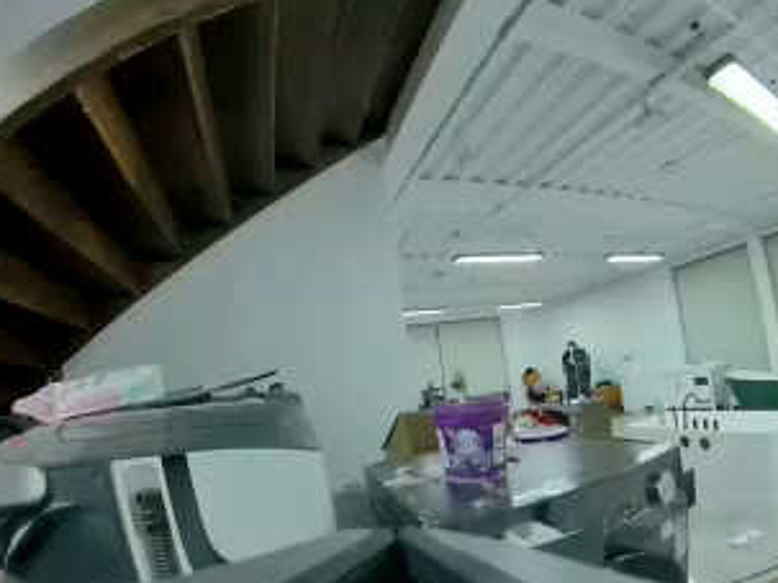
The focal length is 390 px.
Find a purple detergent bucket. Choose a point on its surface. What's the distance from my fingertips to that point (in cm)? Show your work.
Where the fingertips would meet: pixel (373, 517), depth ~ 10.7 cm
Purple detergent bucket: pixel (476, 425), depth ~ 75.6 cm
Forward = object depth - fingertip depth = 75.6 - 10.7 = 64.9 cm
Right of the fingertips ~ 16.6 cm
Down from the fingertips ~ 12.6 cm
Total distance = sqrt(forward**2 + right**2 + down**2) = sqrt(64.9**2 + 16.6**2 + 12.6**2) = 68.2 cm
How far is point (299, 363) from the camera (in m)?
1.85
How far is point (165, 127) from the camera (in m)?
1.02
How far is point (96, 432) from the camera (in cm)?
50.3
